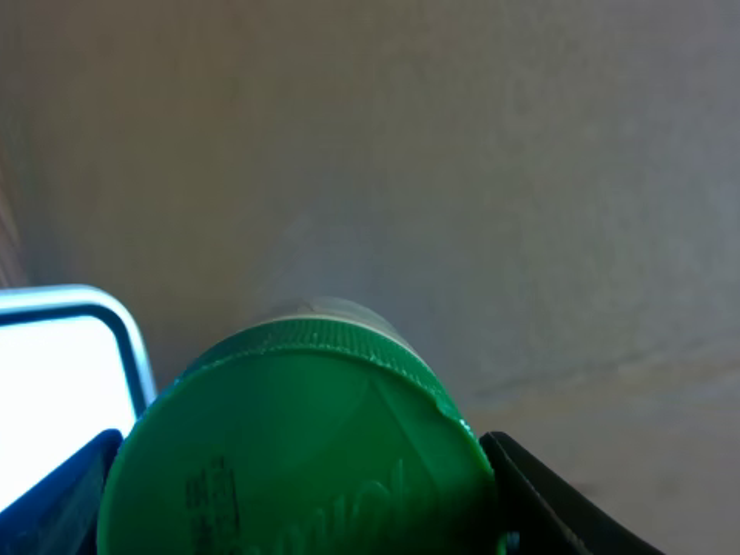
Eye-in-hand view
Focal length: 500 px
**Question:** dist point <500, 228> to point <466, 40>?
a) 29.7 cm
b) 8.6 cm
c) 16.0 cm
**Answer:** b

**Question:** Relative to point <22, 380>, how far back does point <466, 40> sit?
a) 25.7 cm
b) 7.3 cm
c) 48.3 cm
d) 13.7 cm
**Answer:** b

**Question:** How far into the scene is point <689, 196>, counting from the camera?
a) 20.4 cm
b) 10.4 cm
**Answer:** a

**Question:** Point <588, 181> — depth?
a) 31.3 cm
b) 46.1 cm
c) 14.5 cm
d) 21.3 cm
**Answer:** d

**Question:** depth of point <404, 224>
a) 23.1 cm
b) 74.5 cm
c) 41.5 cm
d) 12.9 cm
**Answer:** a

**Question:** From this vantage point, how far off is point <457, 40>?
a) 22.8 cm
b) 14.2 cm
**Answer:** a

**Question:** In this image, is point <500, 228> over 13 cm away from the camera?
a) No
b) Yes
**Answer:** b

